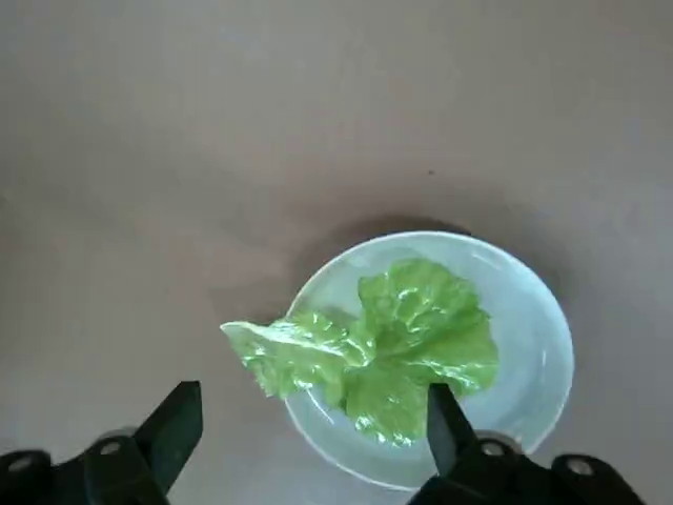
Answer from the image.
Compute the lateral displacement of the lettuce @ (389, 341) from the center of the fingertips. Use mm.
It comes to 39 mm right.
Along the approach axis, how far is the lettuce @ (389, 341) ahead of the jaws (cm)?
Approx. 10.4 cm.
